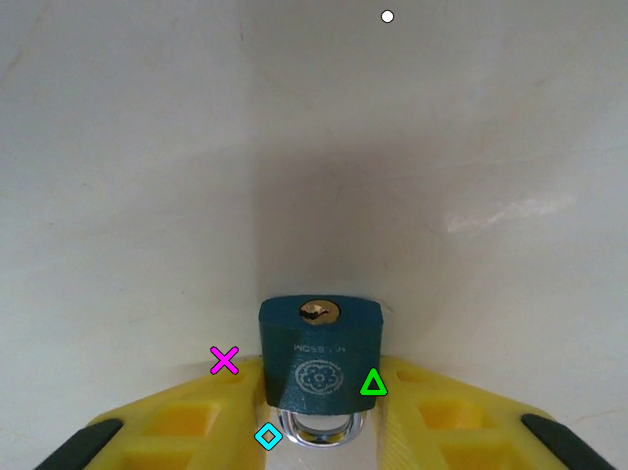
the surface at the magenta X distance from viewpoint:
0.09 m
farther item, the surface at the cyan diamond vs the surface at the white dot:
the surface at the cyan diamond
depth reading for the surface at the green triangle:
0.08 m
